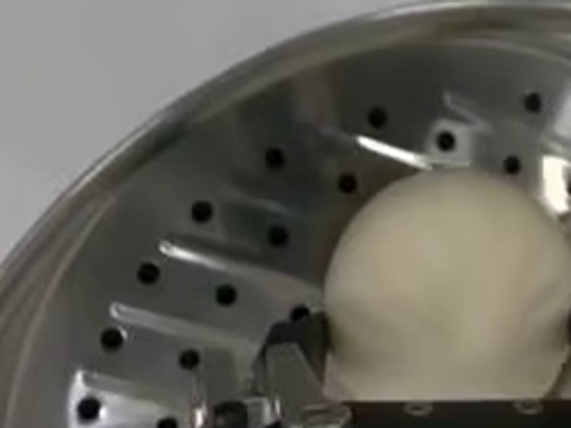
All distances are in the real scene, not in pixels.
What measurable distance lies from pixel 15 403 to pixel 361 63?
0.146m

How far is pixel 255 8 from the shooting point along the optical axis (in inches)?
15.09

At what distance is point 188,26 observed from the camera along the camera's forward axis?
0.383 metres

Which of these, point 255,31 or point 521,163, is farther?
point 255,31

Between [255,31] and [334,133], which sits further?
[255,31]

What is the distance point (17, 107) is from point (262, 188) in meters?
0.187

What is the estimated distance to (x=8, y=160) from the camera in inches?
15.27

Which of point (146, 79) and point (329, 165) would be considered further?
point (146, 79)

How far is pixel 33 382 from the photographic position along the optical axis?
248 mm

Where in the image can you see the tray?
(89, 248)

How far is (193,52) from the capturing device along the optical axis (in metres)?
0.385

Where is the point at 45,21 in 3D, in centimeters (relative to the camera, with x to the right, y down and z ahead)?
(-11.2, -9.2, 37.9)

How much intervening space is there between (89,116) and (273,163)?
0.168 metres

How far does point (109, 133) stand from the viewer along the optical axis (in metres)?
0.388

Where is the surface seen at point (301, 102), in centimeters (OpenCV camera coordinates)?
(0.6, -3.5, 24.1)

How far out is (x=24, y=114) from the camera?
1.263 feet

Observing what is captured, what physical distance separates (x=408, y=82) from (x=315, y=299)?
0.253 ft

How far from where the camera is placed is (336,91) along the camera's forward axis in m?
0.241
